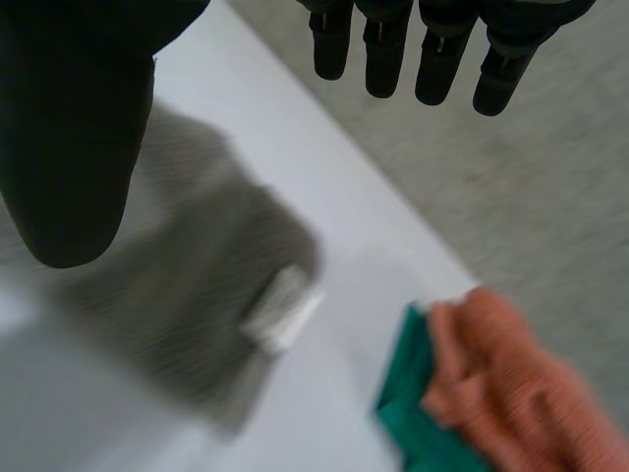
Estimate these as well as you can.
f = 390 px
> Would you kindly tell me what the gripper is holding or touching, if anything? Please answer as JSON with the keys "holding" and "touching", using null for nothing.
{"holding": null, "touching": null}
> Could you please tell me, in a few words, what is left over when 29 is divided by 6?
A remainder of 5
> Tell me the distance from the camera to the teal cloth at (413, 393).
roughly 11.2in
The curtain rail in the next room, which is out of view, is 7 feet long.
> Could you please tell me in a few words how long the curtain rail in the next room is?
7 feet long
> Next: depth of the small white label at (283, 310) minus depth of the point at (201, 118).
roughly -3.3in
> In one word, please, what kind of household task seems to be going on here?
Laundry
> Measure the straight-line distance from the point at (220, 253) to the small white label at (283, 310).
roughly 2.6in
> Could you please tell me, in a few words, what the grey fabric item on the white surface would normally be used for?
Drying or wiping things
